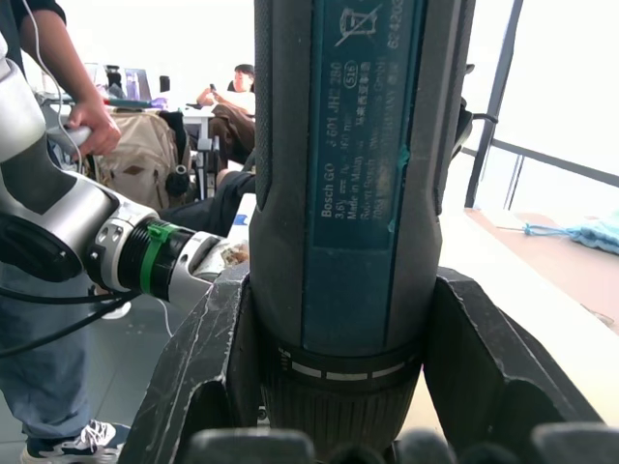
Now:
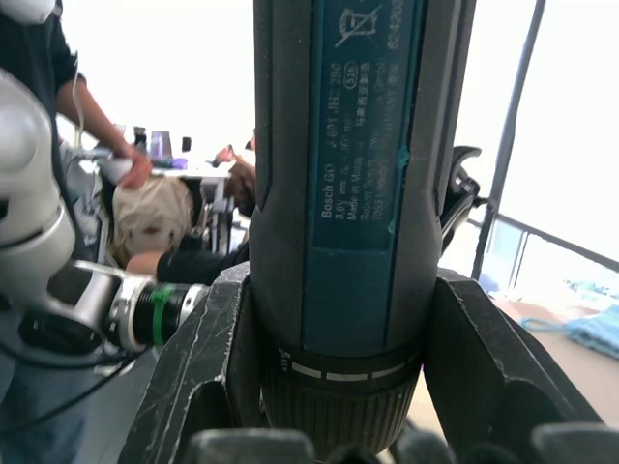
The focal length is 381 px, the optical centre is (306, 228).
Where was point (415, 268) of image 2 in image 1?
on the gripper
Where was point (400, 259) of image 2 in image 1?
on the gripper
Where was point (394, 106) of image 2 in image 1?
on the gripper
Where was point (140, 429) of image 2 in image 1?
on the gripper
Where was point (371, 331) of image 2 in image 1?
on the gripper
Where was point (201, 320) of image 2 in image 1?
on the gripper
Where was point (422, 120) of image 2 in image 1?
on the gripper
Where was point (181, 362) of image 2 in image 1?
on the gripper
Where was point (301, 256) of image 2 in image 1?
on the gripper
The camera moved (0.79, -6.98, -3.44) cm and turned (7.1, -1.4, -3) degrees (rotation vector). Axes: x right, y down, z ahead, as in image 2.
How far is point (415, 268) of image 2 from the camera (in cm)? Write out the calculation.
Match in image 1: it moves with the camera, so can't triangulate
Depth ≈ 6.9 cm
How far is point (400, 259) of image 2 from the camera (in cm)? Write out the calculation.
Match in image 1: it moves with the camera, so can't triangulate
Depth ≈ 6.6 cm
